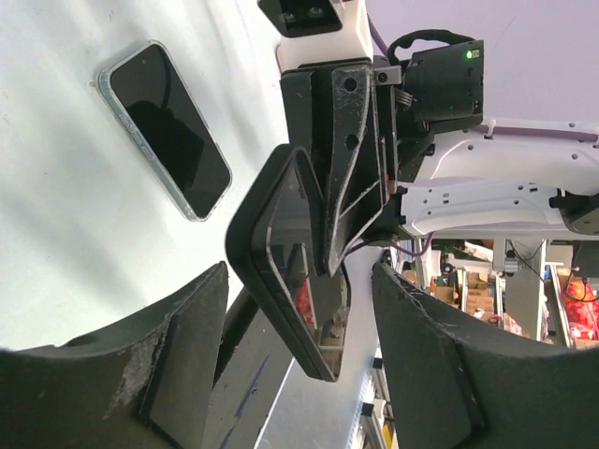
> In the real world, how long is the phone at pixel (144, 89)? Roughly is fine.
Probably 15 cm.
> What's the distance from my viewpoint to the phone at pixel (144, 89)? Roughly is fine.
Close to 29 cm.
